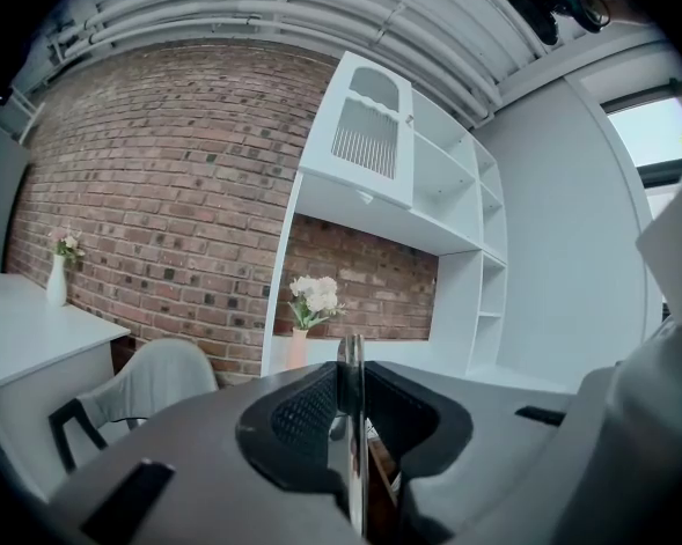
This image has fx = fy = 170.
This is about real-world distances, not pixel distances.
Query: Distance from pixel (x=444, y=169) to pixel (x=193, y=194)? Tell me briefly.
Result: Going straight from pixel (x=193, y=194) to pixel (x=444, y=169) covers 1003mm.
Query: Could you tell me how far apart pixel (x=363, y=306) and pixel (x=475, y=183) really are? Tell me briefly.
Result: The distance of pixel (x=363, y=306) from pixel (x=475, y=183) is about 751mm.
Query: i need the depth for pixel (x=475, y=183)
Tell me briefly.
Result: The distance from the camera to pixel (x=475, y=183) is 617mm.
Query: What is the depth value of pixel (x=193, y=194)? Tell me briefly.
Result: The estimated depth of pixel (x=193, y=194) from the camera is 521mm.
